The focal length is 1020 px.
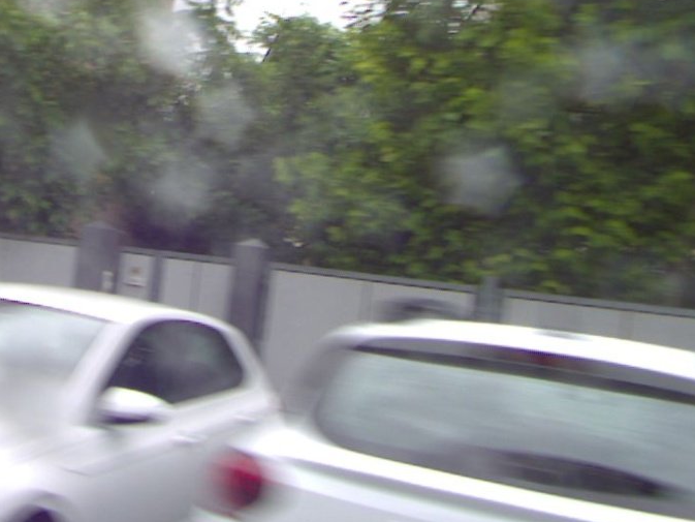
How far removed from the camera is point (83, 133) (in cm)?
1224

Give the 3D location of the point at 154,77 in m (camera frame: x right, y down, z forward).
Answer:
(-2.33, -2.15, 12.26)

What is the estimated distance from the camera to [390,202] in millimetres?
11134

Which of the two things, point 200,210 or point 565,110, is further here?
point 200,210

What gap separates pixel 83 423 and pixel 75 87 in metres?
9.47

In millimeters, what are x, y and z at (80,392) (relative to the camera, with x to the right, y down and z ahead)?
(-1067, 511, 3994)

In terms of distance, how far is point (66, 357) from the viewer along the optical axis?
6.18m

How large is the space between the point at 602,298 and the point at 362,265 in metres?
2.82

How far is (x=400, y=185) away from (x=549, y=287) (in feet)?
5.92

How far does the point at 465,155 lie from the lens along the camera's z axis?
33.3 feet

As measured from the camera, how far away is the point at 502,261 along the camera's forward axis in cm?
1044

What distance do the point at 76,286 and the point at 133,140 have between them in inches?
74.4

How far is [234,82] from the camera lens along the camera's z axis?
45.0 feet

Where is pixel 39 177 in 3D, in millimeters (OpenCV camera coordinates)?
(-3663, -983, 11852)

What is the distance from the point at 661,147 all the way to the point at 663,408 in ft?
24.7

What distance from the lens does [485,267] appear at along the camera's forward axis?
35.7 feet

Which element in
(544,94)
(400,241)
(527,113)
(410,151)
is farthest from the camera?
(400,241)

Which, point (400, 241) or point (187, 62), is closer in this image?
point (400, 241)

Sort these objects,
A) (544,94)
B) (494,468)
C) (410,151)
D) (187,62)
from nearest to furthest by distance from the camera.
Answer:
1. (494,468)
2. (544,94)
3. (410,151)
4. (187,62)

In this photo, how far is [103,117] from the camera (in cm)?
1229

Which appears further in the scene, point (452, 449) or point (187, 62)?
point (187, 62)

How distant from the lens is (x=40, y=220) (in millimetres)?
12027

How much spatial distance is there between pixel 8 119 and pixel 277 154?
10.6 feet
